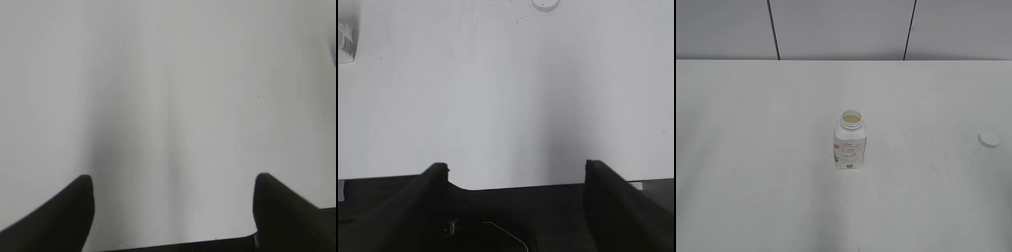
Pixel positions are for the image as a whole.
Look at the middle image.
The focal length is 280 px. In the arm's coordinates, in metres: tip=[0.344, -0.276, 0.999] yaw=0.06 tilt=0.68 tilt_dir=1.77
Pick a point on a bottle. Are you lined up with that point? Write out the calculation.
Bottle: pixel (345, 42)
Going straight down, the gripper lands at: (534, 189)
Gap right in the picture ~ -0.251 m
Gap up in the picture ~ 0.198 m
Picture right, in the arm's axes = (cos(yaw), sin(yaw)) = (cos(0.06), sin(0.06)) = (0.998, 0.060)
Picture up, in the arm's axes = (-sin(yaw), cos(yaw)) = (-0.060, 0.998)
Move = gap right * picture right + gap up * picture up = -0.251 * (0.998, 0.060) + 0.198 * (-0.060, 0.998) = (-0.262, 0.183) m
Target = tip + move = (0.344, -0.276) + (-0.262, 0.183) = (0.082, -0.093) m
Length of the move = sqrt((-0.262)**2 + 0.183**2) = 0.320 m
Lined up (within 0.02 m)? 0.320 >= 0.02, so no
